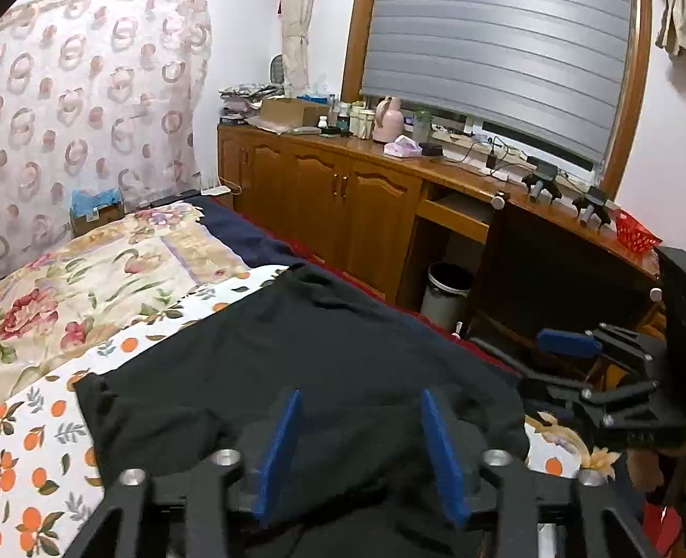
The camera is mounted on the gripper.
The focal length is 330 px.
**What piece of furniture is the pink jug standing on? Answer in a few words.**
the long wooden counter

**Tell me the distance from the viewpoint to the garment seen at [274, 363]. (in cm) Digits only.**
29.2

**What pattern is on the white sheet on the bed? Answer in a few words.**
orange fruit and leaves

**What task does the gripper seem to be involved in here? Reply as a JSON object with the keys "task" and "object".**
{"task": "handling or folding cloth on a bed", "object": "black cloth item"}

**the depth at the wooden cabinet run seen at [349, 198]? (in cm) Digits only.**
137.2

**Work out how far pixel [83, 317] is from the camera's viewpoint. (in cm) Digits only.**
64.4

